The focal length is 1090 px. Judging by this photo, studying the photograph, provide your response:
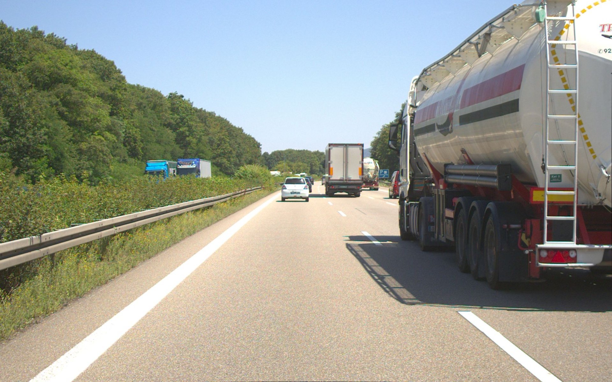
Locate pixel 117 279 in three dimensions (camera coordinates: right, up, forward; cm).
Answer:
(-268, -131, 1568)

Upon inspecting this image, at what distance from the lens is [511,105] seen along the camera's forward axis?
13.8 metres

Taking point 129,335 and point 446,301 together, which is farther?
point 446,301

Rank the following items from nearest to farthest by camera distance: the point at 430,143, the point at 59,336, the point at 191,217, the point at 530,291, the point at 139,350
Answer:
1. the point at 139,350
2. the point at 59,336
3. the point at 530,291
4. the point at 430,143
5. the point at 191,217

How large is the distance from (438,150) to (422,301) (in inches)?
330

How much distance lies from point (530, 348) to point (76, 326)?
14.8 feet

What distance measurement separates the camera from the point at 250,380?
8093mm

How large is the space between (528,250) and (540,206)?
182cm

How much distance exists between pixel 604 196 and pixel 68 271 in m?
7.58

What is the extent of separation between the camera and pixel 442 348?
974 centimetres

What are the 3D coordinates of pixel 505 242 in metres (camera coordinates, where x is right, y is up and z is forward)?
(2.61, -0.71, 14.13)

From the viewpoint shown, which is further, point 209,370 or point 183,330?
point 183,330

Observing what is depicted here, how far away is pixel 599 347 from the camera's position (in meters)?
9.88

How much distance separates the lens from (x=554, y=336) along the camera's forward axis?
34.6ft

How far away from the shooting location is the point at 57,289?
13.7 m

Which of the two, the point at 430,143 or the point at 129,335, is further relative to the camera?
the point at 430,143

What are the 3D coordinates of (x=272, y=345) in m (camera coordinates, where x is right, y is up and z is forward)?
(-0.29, -1.43, 9.92)

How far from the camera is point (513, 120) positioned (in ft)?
44.6

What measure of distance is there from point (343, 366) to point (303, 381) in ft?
2.35

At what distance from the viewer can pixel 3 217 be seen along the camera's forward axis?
1264 cm

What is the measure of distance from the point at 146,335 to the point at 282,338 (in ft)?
4.30

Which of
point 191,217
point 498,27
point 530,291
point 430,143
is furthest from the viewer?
point 191,217

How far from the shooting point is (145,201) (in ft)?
82.1
